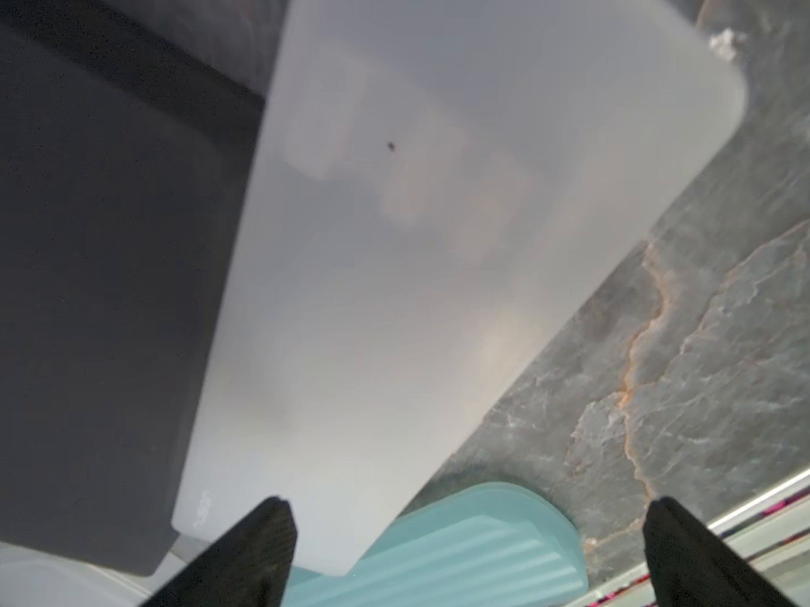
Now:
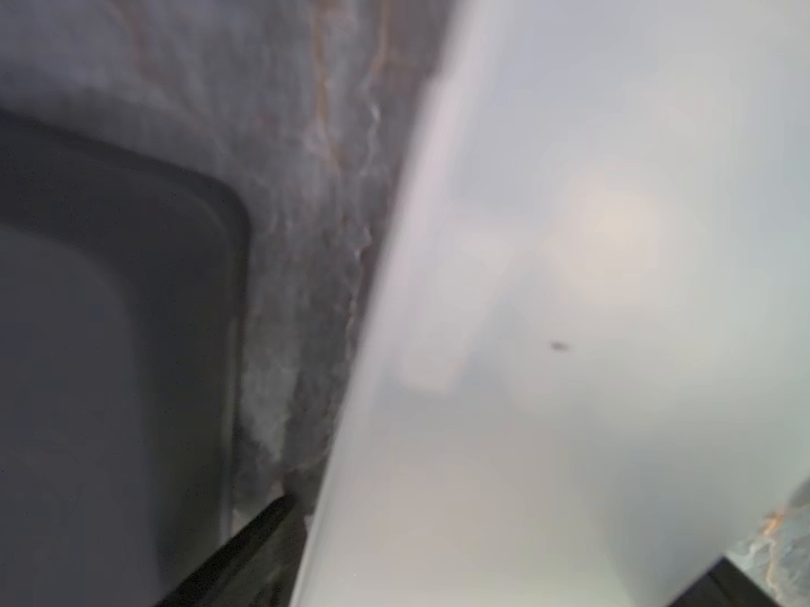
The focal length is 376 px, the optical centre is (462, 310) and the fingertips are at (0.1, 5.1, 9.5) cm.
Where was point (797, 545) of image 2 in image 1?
[647, 421]
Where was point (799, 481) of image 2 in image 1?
[641, 357]
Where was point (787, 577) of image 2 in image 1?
[642, 451]
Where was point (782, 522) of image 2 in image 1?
[632, 396]
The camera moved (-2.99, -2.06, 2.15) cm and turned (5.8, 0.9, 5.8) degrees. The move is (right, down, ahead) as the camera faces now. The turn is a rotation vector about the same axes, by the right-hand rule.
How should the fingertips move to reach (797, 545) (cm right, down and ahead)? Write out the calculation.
In image 1: (647, 421)
Lens distortion: small
Corrected for the turn = (647, 421) rotated by (-5.8, -0.9, -5.8) degrees = (658, 443)
Parallax in x = 658 - 797 = -139 px
Pixels from centre = 658 - 462 = 196 px
Depth = (focal length * move right - pixels from centre * move ahead) / parallax = (376 * (-2.99) - 196 * 2.15) / (-139) = (-1124.24 - 421.4) / (-139) = -1545.64 / (-139) = 11.1 cm
Right of the camera ≈ 9.9 cm
Down from the camera ≈ 6.5 cm
From the fingertips = (right, down, depth) - fingertips = (9.9, 6.5, 11.1) - (0.1, 5.1, 9.5) = (9.8, 1.4, 1.6) cm
Between the fingers? no
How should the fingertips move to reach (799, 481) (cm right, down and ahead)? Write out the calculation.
In image 1: (641, 357)
Lens distortion: small
Corrected for the turn = (641, 357) rotated by (-5.8, -0.9, -5.8) degrees = (642, 377)
Parallax in x = 642 - 799 = -157 px
Pixels from centre = 642 - 462 = 180 px
Depth = (focal length * move right - pixels from centre * move ahead) / parallax = (376 * (-2.99) - 180 * 2.15) / (-157) = (-1124.24 - 387) / (-157) = -1511.24 / (-157) = 9.6 cm
Right of the camera ≈ 8.6 cm
Down from the camera ≈ 4.1 cm
From the fingertips = (right, down, depth) - fingertips = (8.6, 4.1, 9.6) - (0.1, 5.1, 9.5) = (8.5, -1.0, 0.1) cm
Between the fingers? no
